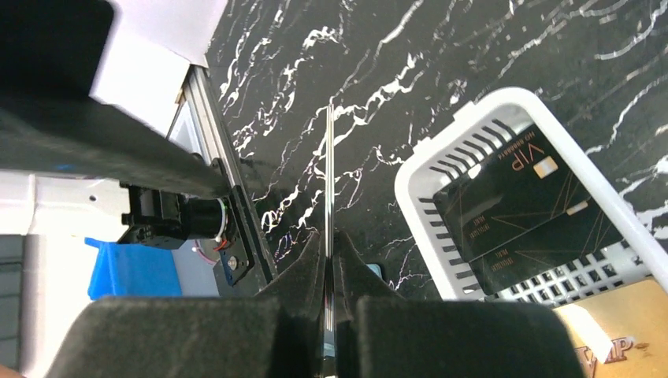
- the surface at (20, 343) depth: 179.5 cm
- the surface at (629, 122) depth: 18.5 cm
- the surface at (52, 109) depth: 11.3 cm
- the surface at (220, 206) depth: 49.6 cm
- the surface at (364, 141) depth: 32.7 cm
- the surface at (324, 27) depth: 37.8 cm
- the surface at (501, 277) distance from the surface at (220, 206): 39.0 cm
